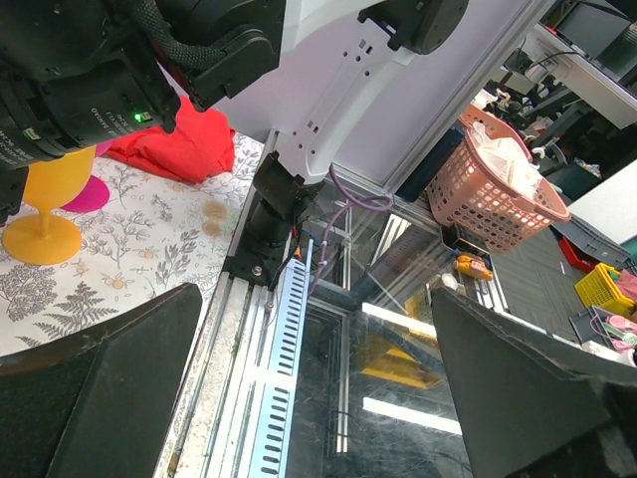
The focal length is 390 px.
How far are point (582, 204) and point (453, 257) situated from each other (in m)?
3.985

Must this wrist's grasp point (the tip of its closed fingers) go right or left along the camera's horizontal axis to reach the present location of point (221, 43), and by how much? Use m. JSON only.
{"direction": "left", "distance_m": 0.051}

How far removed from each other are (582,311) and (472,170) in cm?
266.7

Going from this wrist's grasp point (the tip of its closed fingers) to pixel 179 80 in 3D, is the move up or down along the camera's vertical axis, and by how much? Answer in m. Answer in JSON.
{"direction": "up", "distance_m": 0.114}

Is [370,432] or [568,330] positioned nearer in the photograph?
[370,432]

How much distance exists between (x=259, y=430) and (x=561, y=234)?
4.091 m

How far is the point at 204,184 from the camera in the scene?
631mm

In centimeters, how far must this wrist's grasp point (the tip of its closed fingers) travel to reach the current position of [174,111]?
16.3

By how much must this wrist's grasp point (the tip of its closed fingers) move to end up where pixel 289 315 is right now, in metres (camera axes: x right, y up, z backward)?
(-0.040, -0.081, -0.395)

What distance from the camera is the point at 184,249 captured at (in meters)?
0.531

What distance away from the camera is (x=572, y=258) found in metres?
3.549

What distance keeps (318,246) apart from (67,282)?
368mm

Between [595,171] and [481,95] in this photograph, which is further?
[595,171]

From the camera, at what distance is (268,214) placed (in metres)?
0.554

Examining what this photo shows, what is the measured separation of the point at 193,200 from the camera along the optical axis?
59.6cm

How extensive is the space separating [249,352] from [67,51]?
379 mm

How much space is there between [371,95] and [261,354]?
1.106ft

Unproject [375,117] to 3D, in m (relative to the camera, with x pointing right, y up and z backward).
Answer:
(0.113, 0.260, -0.791)

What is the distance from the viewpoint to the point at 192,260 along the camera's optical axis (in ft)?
1.724

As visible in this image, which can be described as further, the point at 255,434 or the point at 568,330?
the point at 568,330

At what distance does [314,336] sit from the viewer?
541 millimetres

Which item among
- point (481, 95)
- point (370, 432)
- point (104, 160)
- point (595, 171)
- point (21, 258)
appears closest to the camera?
point (21, 258)

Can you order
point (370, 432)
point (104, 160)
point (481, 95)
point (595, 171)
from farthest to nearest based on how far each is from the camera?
point (595, 171)
point (481, 95)
point (104, 160)
point (370, 432)

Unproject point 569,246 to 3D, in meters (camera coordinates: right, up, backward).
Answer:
(2.366, -0.020, -3.638)

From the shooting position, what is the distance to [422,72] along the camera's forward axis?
72.2 centimetres

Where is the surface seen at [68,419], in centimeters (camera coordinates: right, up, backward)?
(-4.8, -3.4, -7.3)

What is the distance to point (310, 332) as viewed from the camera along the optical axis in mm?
541
